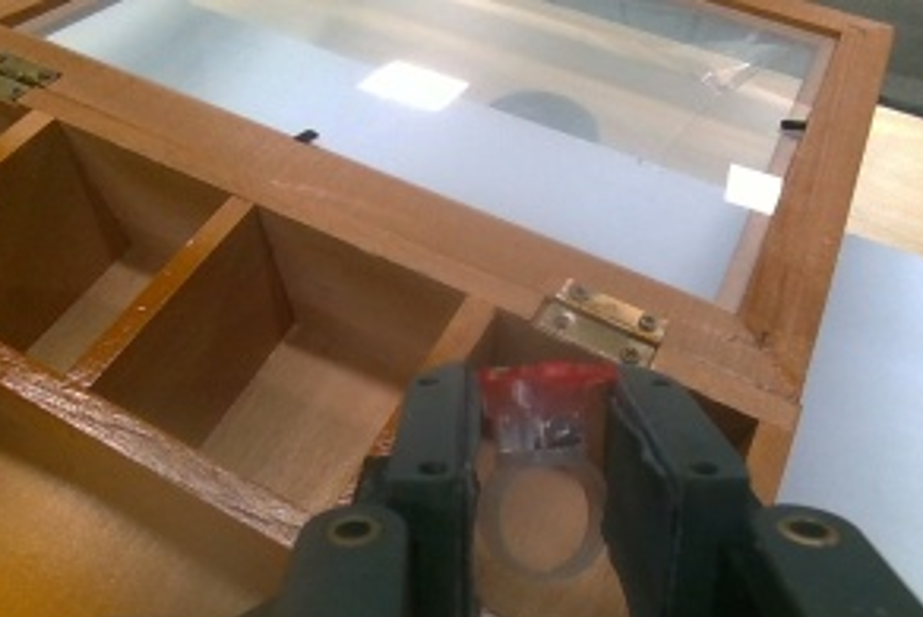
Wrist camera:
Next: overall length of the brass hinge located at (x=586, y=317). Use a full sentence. At its longest, the brass hinge located at (x=586, y=317) measures roughly 2.5 cm.
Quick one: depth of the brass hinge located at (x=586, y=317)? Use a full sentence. The brass hinge located at (x=586, y=317) lies at roughly 14.7 cm from the camera.
